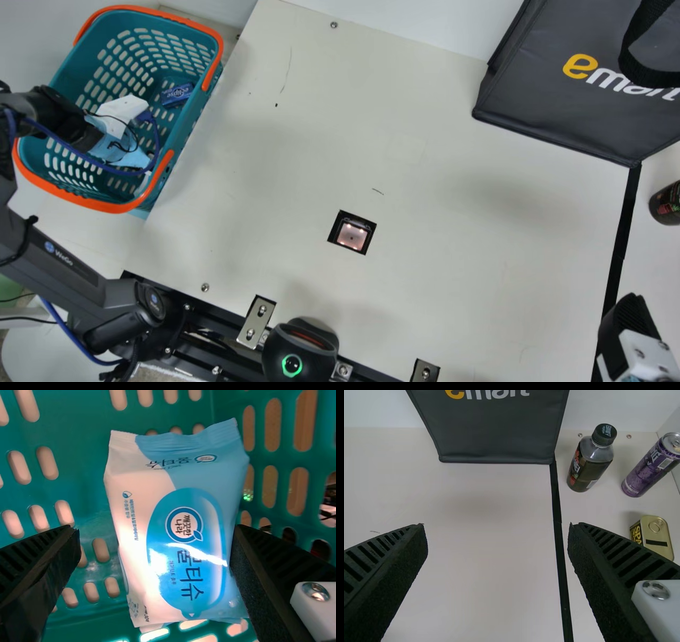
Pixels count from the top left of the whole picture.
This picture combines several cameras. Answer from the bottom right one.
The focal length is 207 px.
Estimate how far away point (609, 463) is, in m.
0.408
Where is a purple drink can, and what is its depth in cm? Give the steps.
Location: (652, 467)
Edges: (644, 455), (665, 475)
Apparent size = sqrt((665 - 644)^2 + (475 - 455)^2) = 29 px
Actual size ≈ 5.7 cm
Distance from the camera = focal length * actual size / apparent size = 207 * 5.7 / 29 = 40.7 cm
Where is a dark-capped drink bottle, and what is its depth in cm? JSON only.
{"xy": [591, 463], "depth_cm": 40.7}
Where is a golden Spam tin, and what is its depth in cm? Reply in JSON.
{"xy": [654, 537], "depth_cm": 41.3}
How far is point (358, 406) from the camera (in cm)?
52.9
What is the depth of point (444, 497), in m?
0.498
